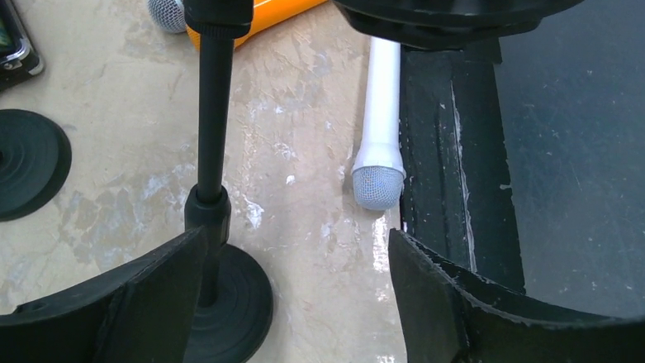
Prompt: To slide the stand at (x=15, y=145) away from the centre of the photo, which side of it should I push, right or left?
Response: right

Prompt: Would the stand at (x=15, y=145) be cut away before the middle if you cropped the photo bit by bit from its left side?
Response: yes

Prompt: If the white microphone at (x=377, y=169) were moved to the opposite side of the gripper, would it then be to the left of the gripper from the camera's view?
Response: yes

